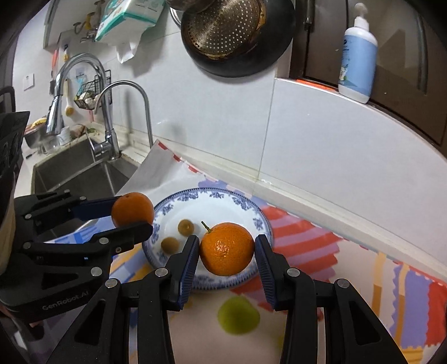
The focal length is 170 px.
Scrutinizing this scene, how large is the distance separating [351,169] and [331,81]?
0.167 m

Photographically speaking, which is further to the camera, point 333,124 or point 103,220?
point 103,220

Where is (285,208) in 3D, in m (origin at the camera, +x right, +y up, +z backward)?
(0.123, -0.052, -0.329)

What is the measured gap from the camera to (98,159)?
20.65 inches

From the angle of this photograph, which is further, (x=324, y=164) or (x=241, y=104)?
(x=241, y=104)

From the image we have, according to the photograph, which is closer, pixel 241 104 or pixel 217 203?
pixel 241 104

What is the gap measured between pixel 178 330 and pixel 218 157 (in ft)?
1.119

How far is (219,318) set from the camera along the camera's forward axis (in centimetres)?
15.1

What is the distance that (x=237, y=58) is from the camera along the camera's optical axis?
0.747ft

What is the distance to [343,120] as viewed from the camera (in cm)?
21.0

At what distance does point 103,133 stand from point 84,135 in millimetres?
188

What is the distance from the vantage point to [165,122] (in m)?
0.443

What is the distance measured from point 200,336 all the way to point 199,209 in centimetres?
22.7

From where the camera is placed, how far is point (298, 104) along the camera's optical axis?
0.243m

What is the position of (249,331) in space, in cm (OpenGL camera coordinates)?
(2.7, -16.2, -13.8)

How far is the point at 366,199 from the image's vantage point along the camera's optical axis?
0.233 metres

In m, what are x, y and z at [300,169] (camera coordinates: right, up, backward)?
(0.139, 0.025, -0.294)

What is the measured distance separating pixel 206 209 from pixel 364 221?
0.314m

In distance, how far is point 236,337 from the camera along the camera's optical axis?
0.150 metres

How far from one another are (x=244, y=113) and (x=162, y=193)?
0.242 meters

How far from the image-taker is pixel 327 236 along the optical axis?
0.914ft

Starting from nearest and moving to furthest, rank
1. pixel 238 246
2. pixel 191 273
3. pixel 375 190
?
pixel 191 273, pixel 238 246, pixel 375 190

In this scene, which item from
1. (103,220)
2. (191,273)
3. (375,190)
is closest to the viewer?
(191,273)
